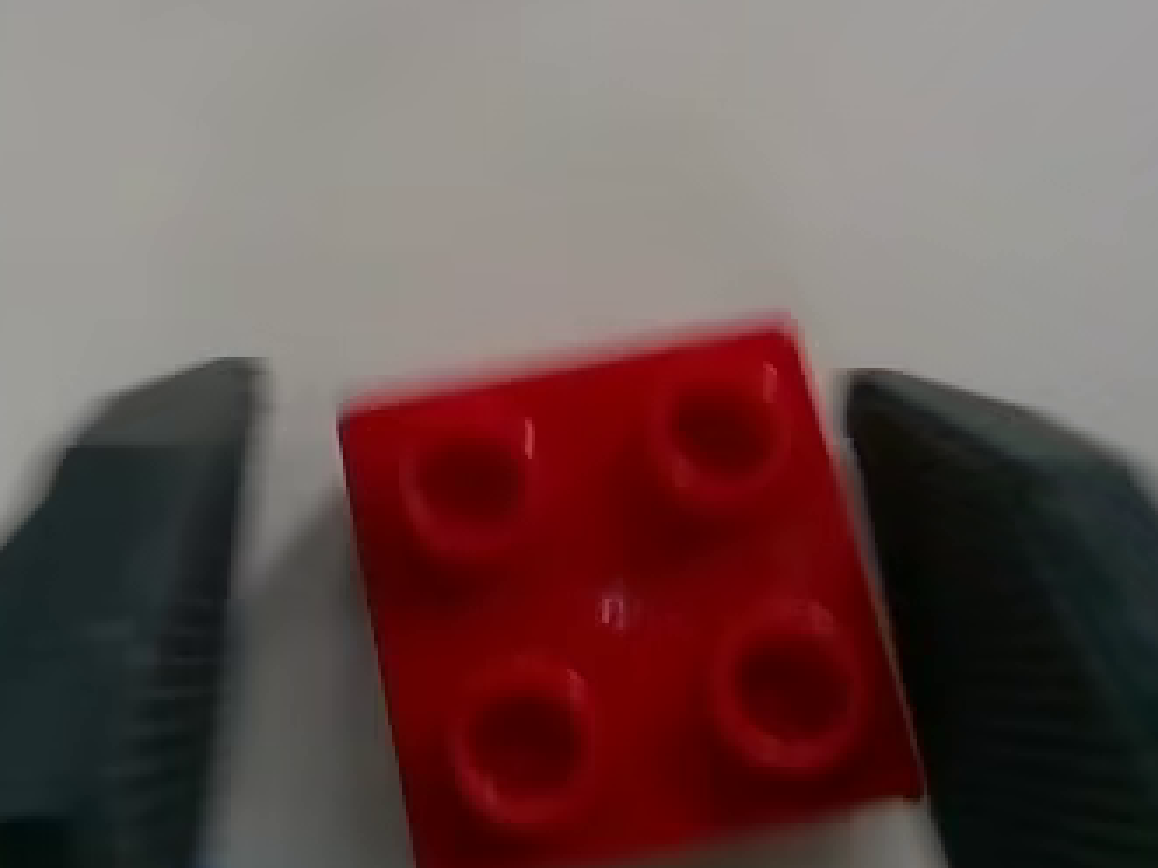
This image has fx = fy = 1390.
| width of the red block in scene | 3.3 cm. |
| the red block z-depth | 9.3 cm. |
